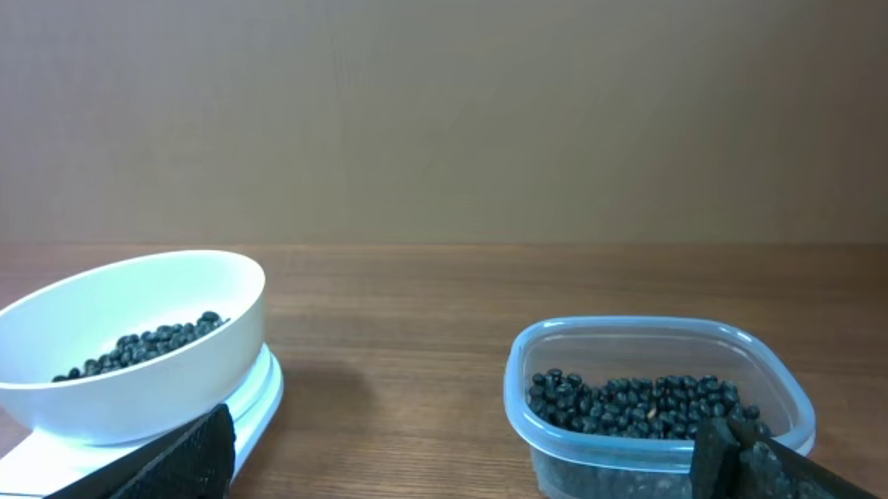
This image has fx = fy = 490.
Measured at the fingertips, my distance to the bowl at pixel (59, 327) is 0.385 metres.
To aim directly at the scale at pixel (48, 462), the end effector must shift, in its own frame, down.
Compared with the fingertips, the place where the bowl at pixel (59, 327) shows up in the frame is higher.
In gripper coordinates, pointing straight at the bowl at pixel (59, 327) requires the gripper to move down.
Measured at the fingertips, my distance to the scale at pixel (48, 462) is 0.348 metres.
